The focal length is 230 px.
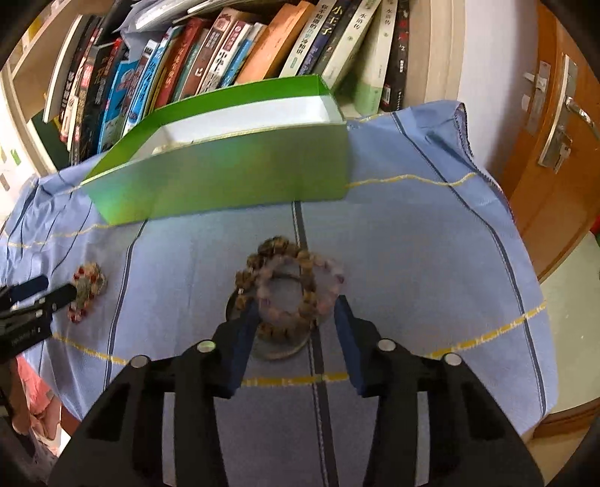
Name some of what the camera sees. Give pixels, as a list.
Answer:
- wooden door (555, 150)
- brown bead bracelet (285, 289)
- pale pink bead bracelet (330, 277)
- metal bangle (278, 348)

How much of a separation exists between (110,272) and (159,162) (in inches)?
4.89

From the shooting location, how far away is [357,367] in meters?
0.067

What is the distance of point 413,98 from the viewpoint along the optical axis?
0.268 metres

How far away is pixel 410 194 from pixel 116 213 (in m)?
0.310

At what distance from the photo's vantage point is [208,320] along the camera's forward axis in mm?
144

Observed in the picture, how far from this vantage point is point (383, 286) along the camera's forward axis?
14.5 cm

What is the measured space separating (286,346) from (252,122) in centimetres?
32.1

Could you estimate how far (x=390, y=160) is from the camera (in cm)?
23.3

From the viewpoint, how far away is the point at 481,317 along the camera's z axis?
11.5 centimetres

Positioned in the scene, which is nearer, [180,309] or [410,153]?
[180,309]

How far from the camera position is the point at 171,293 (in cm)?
15.9

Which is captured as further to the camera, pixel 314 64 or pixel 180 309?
pixel 314 64

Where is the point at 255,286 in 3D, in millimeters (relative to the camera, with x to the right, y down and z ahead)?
(-26, 27, 146)

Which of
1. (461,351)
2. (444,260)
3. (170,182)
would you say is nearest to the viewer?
(461,351)

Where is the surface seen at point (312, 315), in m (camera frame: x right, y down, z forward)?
(0.010, 0.042, 0.131)

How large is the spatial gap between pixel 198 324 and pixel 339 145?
0.533 feet

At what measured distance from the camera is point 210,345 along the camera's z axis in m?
0.071
